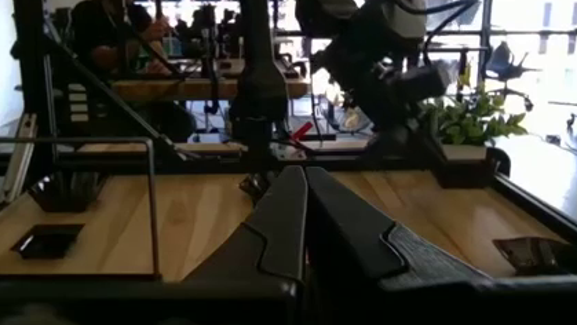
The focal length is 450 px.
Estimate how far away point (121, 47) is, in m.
1.839
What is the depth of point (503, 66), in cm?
445.6
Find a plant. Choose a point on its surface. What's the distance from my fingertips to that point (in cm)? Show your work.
Where the fingertips would meet: pixel (315, 191), depth ≈ 10.9 cm
Plant: pixel (473, 121), depth ≈ 67.2 cm
Forward = object depth - fingertip depth = 67.2 - 10.9 = 56.3 cm
Right of the fingertips ≈ 29.2 cm
Down from the fingertips ≈ -0.8 cm
Distance = √(forward² + right² + down²) = √(56.3² + 29.2² + (-0.8)²) = 63.4 cm
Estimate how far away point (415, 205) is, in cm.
63.3
